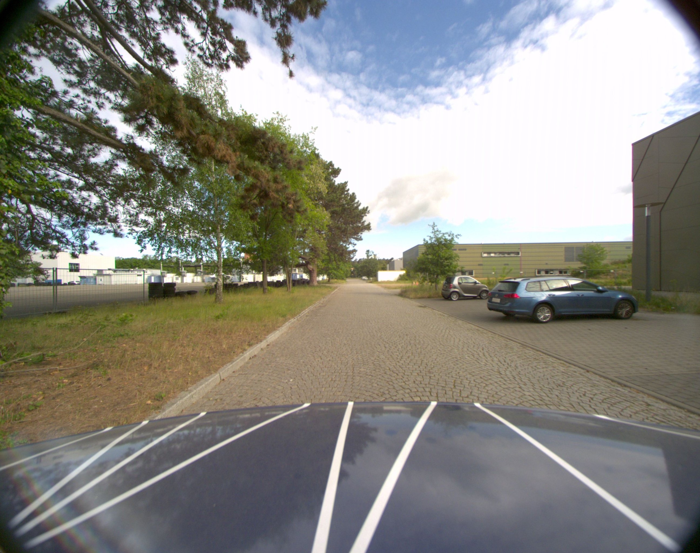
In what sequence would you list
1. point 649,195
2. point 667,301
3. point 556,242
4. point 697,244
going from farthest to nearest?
1. point 556,242
2. point 649,195
3. point 697,244
4. point 667,301

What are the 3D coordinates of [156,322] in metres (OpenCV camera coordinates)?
(-5.88, 1.31, 7.41)

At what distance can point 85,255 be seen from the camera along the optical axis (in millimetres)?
9370

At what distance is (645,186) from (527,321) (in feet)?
52.9

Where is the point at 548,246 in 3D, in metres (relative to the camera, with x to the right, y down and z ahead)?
(56.00, -9.21, 69.75)

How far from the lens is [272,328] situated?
7461mm

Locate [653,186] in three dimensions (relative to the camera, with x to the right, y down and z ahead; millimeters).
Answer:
(18992, -5829, 15436)

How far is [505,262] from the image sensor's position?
69951mm

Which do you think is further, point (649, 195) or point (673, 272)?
point (649, 195)

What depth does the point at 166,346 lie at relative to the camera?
4.91 metres

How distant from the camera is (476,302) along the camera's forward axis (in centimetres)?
1510

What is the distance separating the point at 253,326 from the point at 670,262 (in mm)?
23240

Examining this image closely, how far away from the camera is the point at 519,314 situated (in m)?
7.85

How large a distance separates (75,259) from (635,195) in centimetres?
3045

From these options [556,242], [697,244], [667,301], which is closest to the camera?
[667,301]

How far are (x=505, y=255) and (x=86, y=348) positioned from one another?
81.8m

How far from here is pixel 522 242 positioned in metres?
69.8

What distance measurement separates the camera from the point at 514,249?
6985 cm

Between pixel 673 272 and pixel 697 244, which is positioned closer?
pixel 697 244

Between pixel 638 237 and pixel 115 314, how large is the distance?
93.6ft

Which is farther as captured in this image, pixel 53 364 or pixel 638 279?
pixel 638 279

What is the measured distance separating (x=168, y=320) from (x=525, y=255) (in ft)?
274

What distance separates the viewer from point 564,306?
7805mm
